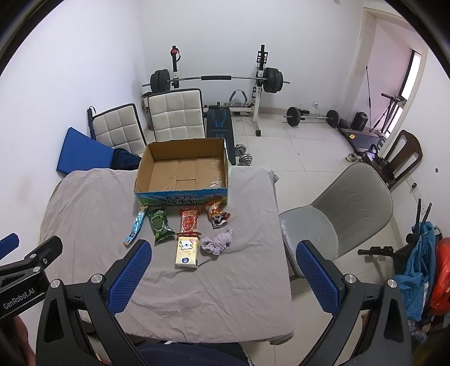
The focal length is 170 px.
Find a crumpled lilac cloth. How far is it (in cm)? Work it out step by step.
Pixel: (218, 241)
Edge pixels: (203, 249), (232, 238)
Apparent size = sqrt((232 - 203)^2 + (249 - 238)^2) = 31 px
Actual size: about 9.6 cm
Depth = focal length * actual size / apparent size = 170 * 9.6 / 31 = 52.6 cm
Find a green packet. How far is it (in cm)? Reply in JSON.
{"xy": [160, 224], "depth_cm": 54.1}
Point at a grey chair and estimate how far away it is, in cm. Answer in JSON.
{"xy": [343, 214], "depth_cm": 78.2}
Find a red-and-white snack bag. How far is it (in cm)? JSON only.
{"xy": [217, 214], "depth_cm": 56.0}
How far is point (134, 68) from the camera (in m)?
1.372
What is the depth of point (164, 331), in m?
0.364
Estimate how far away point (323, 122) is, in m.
2.309
